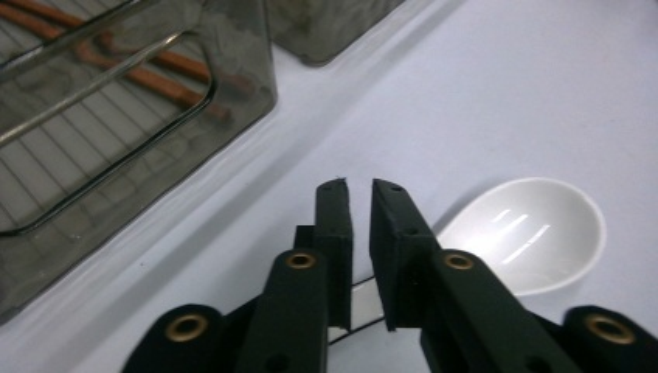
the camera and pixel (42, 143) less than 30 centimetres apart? Yes
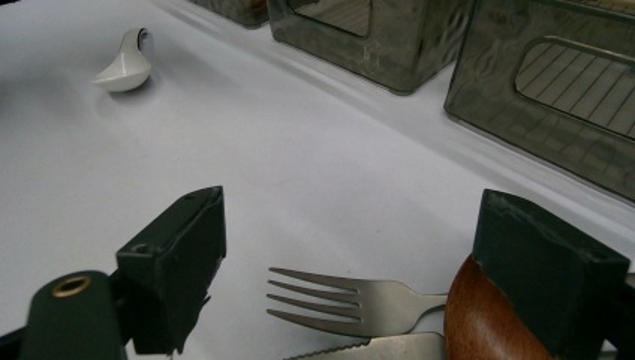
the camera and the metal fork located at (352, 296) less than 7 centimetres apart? No
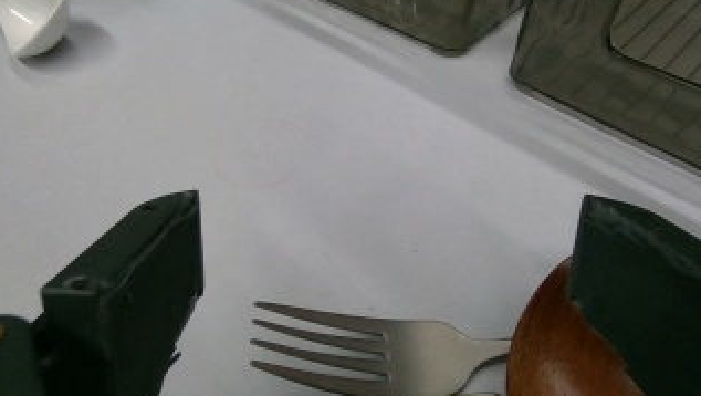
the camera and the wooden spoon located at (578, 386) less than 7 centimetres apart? No
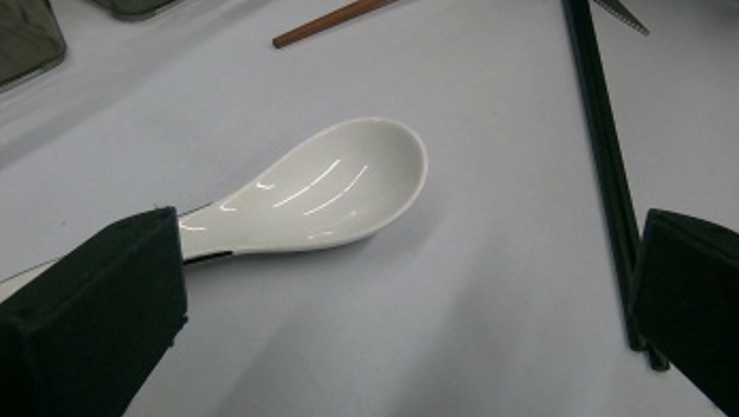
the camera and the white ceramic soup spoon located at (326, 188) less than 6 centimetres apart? No
